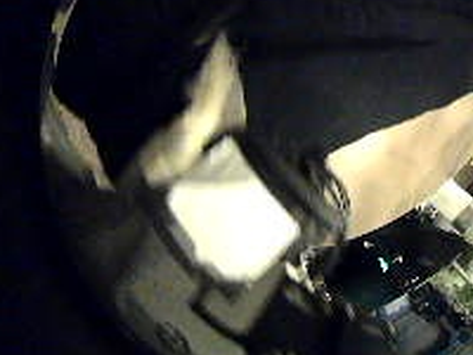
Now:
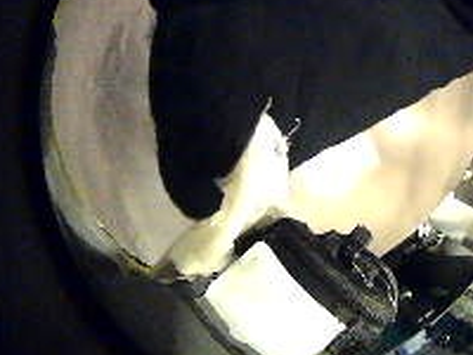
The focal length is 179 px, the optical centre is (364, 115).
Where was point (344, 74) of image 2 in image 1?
[384, 85]
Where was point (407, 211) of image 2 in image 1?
[411, 191]
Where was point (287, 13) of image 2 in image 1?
[339, 26]
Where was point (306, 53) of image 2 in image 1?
[354, 67]
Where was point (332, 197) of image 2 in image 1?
[356, 181]
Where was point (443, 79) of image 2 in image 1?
[468, 86]
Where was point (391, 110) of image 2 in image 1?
[418, 113]
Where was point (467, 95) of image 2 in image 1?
out of view
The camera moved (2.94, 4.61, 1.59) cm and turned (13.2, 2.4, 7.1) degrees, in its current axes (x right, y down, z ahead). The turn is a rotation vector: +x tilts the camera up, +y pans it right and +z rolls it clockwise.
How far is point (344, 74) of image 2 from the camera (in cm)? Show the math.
In image 1: (384, 85)
Lens distortion: small
Corrected for the turn = (384, 85) rotated by (-13.2, -2.4, -7.1) degrees = (375, 125)
Disparity in y = 125 - 74 = 51 px
Pixels from centre = 125 - 115 = 10 px
Depth = (focal length × move down - pixels from centre × move ahead) / disparity = (179 × 4.61 - 10 × 1.59) / 51 = (825.19 - 15.9) / 51 = 809.29 / 51 = 15.9 cm
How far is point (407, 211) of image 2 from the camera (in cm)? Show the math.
In image 1: (411, 191)
Lens distortion: too large to triangulate
Depth ≈ 27.1 cm
